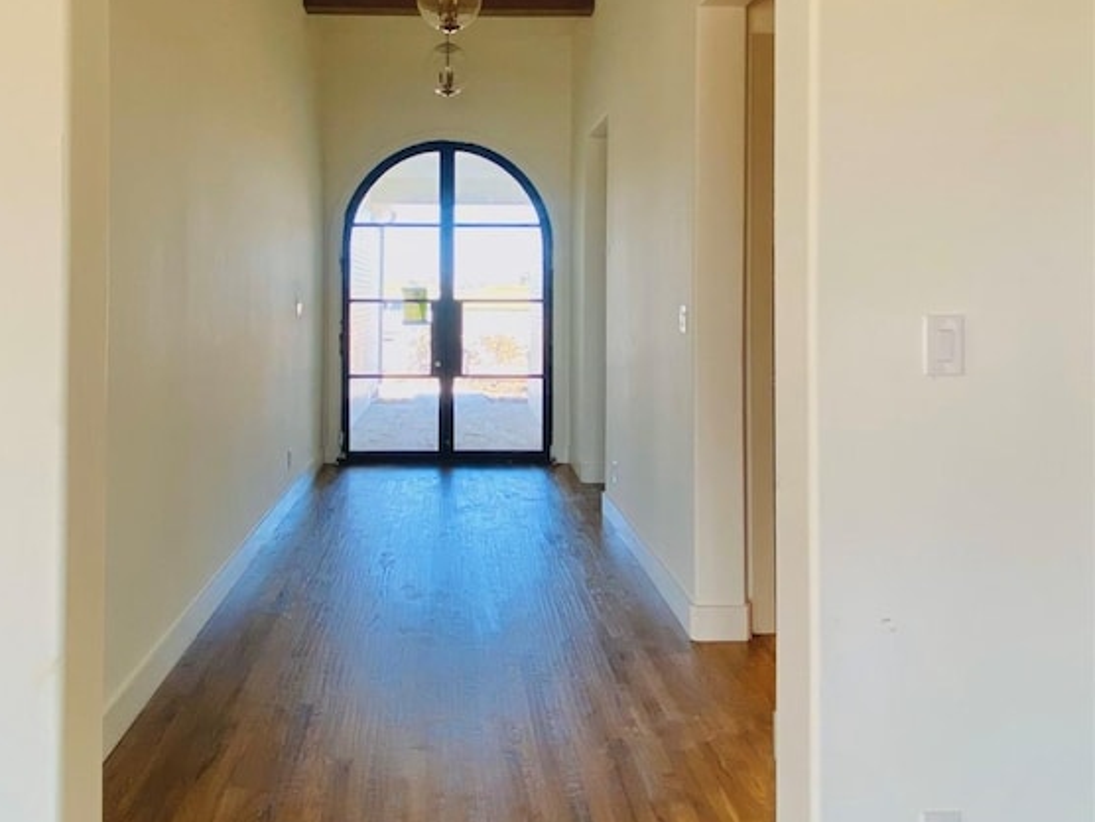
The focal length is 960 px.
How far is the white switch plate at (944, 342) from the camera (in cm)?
176.1
